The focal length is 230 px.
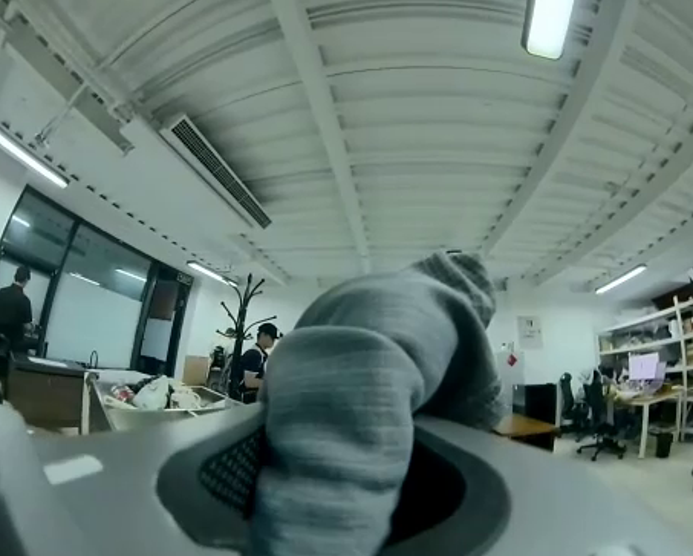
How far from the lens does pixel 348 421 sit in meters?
0.06

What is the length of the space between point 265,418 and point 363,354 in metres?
0.04

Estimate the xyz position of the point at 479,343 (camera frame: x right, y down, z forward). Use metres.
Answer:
(0.057, 0.028, 0.090)

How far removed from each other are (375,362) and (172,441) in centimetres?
6.6

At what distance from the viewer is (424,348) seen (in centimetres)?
7.9

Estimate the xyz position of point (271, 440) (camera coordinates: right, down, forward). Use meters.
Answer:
(-0.025, 0.055, 0.067)

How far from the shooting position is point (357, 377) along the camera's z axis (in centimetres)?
6.8

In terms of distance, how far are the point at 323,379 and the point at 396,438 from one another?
3.0cm

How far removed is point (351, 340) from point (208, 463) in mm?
56

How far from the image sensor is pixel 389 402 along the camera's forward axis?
0.215ft

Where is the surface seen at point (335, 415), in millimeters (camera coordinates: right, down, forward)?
(-3, 42, 65)

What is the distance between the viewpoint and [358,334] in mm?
72

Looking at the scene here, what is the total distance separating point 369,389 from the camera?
6.6cm

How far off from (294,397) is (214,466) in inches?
1.26

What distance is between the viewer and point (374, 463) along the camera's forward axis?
6.0cm

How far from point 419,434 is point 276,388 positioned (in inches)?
2.06

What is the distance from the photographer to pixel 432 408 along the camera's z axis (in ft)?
0.31

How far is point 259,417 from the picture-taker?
7.3 centimetres
